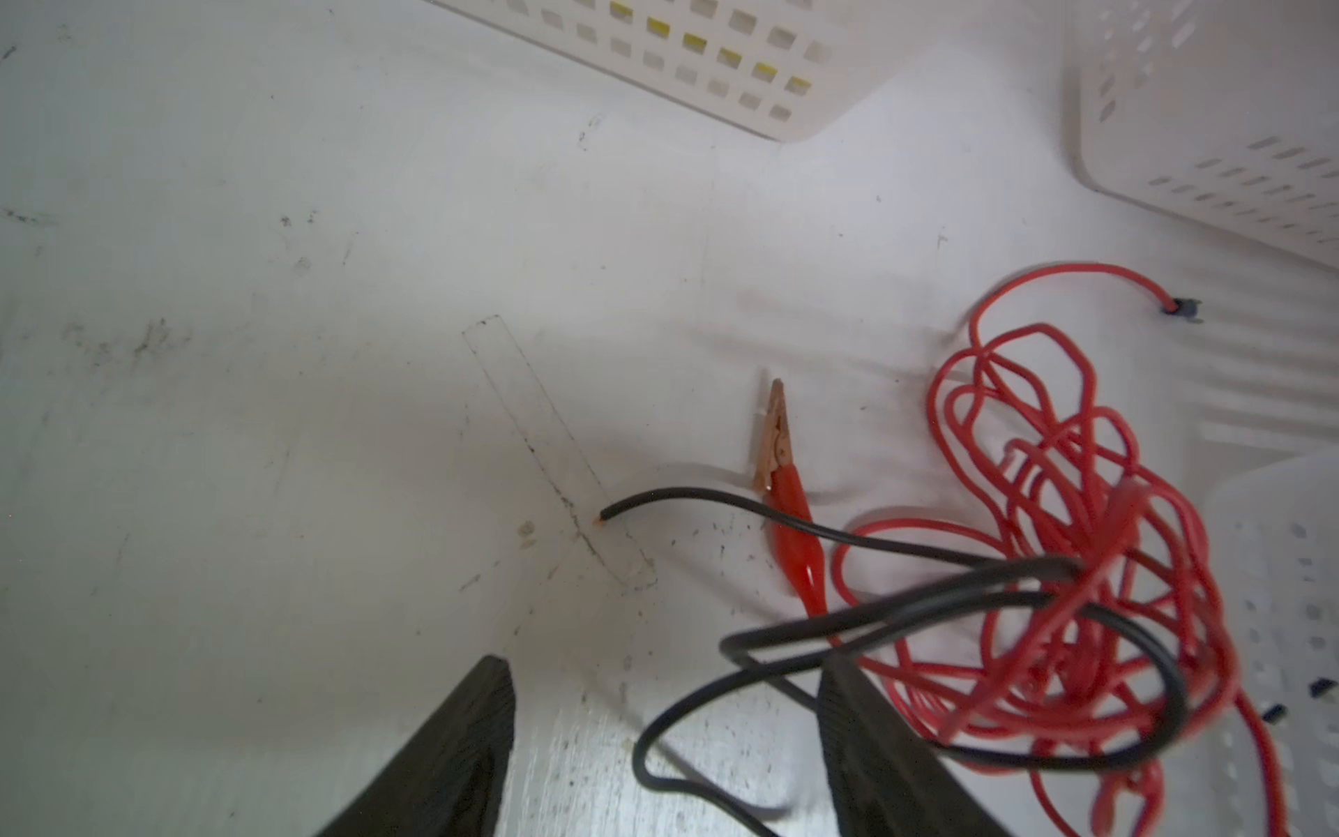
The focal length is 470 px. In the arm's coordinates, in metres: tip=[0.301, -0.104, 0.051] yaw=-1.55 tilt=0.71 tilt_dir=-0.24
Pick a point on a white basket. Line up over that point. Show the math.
White basket: pixel (1211, 79)
Where the gripper would land: (632, 640)
Gap right in the picture ~ 0.167 m
Gap up in the picture ~ 0.154 m
Picture right, in the arm's axes = (cos(yaw), sin(yaw)) = (cos(-1.55), sin(-1.55)) = (0.021, -1.000)
Picture up, in the arm's axes = (-sin(yaw), cos(yaw)) = (1.000, 0.021)
Move = gap right * picture right + gap up * picture up = 0.167 * (0.021, -1.000) + 0.154 * (1.000, 0.021) = (0.158, -0.164) m
Target = tip + move = (0.301, -0.104) + (0.158, -0.164) = (0.459, -0.268) m
Distance to move = sqrt(0.158**2 + (-0.164)**2) = 0.228 m
Lined up before moving (within 0.02 m)? 0.228 >= 0.02, so no
